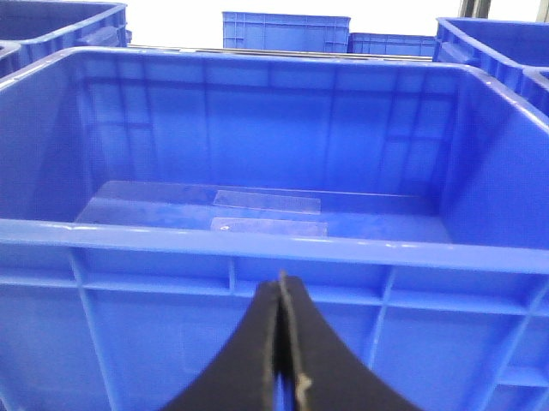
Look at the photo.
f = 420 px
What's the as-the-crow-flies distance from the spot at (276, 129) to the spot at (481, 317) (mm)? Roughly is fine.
I'd say 323 mm.
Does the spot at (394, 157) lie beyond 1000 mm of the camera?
No.
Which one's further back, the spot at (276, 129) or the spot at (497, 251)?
The spot at (276, 129) is further away.
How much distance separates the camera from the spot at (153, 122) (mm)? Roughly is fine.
About 481 mm from the camera.
